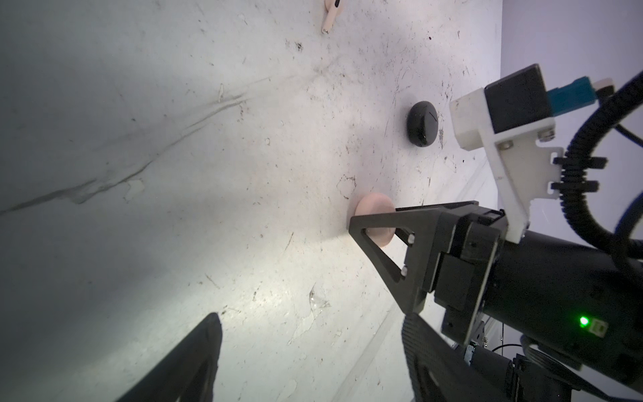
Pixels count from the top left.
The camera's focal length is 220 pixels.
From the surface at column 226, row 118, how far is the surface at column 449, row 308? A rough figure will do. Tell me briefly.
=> My estimate is 6 inches.
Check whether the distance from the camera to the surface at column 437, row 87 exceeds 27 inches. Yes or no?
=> no
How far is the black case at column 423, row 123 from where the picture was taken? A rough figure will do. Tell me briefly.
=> Maybe 10 inches.
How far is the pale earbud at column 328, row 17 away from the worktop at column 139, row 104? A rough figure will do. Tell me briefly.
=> They're about 6 inches apart.
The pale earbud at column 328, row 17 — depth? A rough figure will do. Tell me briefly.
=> I'd say 7 inches.
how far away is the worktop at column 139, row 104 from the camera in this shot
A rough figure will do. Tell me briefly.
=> It's roughly 4 inches from the lens.
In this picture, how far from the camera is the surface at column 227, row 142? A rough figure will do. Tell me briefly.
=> It's roughly 5 inches from the lens.
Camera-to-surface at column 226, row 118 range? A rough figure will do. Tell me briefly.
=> Its depth is about 5 inches.
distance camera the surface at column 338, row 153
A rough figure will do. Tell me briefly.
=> Approximately 8 inches.
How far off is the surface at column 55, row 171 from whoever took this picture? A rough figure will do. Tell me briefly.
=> That's 4 inches.
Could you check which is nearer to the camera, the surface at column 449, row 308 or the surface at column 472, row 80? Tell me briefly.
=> The surface at column 449, row 308 is nearer.
